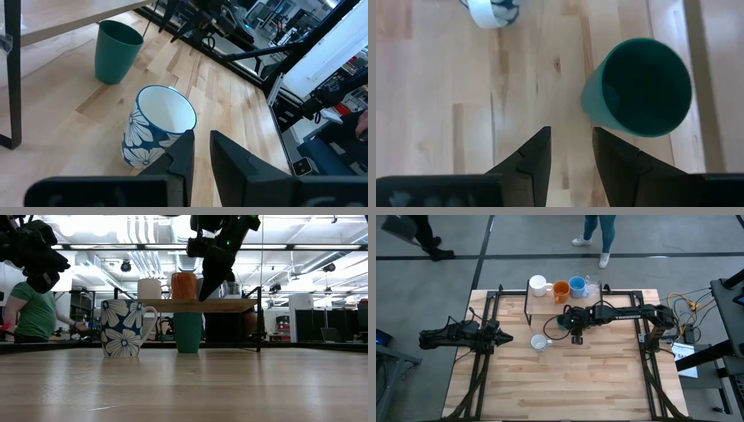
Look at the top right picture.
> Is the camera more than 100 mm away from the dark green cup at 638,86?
Yes.
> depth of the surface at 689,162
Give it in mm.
256
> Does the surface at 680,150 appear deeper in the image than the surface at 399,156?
Yes.
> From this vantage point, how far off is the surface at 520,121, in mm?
230
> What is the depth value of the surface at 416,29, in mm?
224
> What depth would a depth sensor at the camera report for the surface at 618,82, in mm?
232
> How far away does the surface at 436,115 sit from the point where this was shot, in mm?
217
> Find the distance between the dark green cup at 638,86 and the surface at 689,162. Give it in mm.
147
